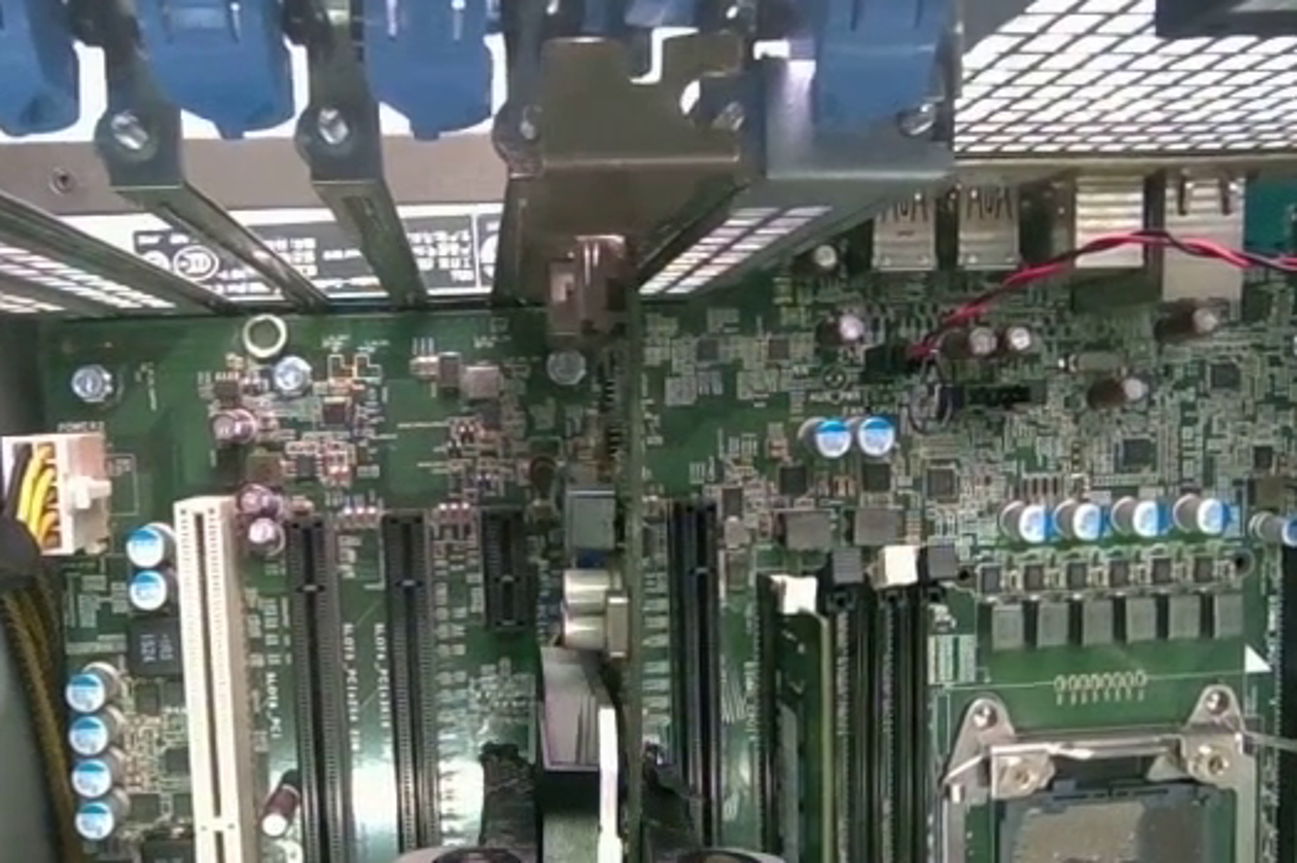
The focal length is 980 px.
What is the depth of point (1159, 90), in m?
0.139
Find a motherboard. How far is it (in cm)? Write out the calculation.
Pixel: (938, 613)
Edge pixels: (73, 665), (1284, 599)
Apparent size = sqrt((1284 - 73)**2 + (665 - 599)**2) = 1213 px
Actual size ~ 27.4 cm
Distance = focal length * actual size / apparent size = 980 * 27.4 / 1213 = 22.1 cm
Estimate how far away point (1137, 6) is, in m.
0.109
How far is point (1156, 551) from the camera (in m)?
0.222
